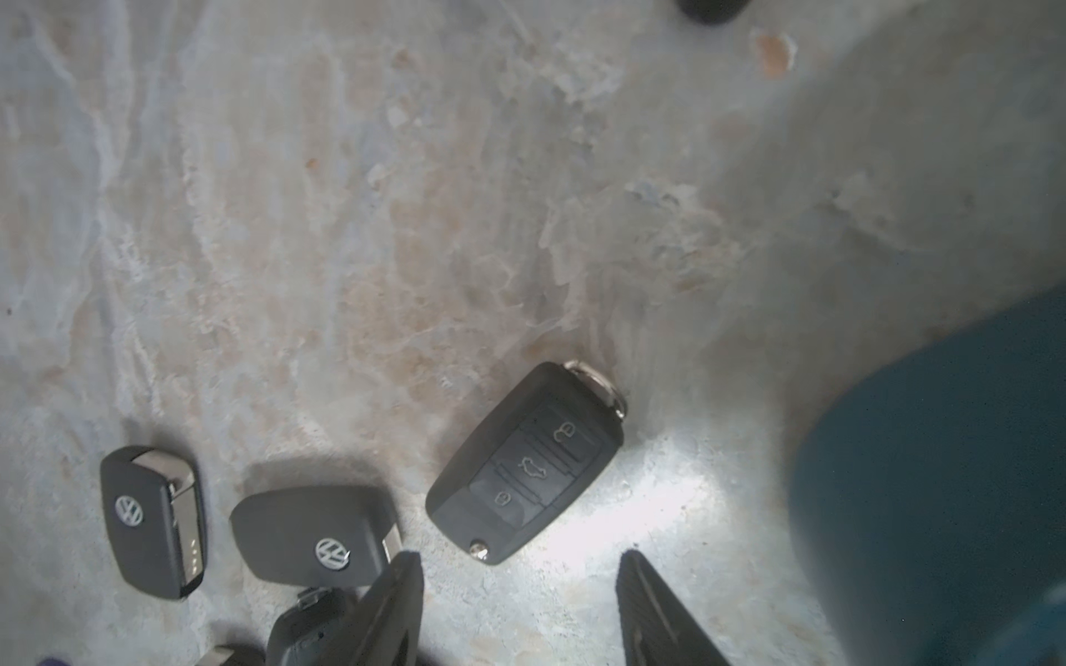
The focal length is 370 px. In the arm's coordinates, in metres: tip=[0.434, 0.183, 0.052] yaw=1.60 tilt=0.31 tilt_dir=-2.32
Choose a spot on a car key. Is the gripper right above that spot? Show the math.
Car key: at (546, 442)
Where the gripper would land: (533, 514)
Offset right in the image ≈ 0.004 m
Offset up in the image ≈ 0.023 m
Image right, in the arm's axes = (cos(yaw), sin(yaw)) = (cos(1.60), sin(1.60)) = (-0.029, 1.000)
Image up, in the arm's axes = (-sin(yaw), cos(yaw)) = (-1.000, -0.029)
Move = offset right × image right + offset up × image up = 0.004 × (-0.029, 1.000) + 0.023 × (-1.000, -0.029) = (-0.023, 0.003) m
New position = tip + move = (0.434, 0.183) + (-0.023, 0.003) = (0.411, 0.186) m
Distance to move = √((-0.023)² + 0.003²) = 0.023 m
Lined up (within 0.02 m)? 0.023 ≥ 0.02, so no
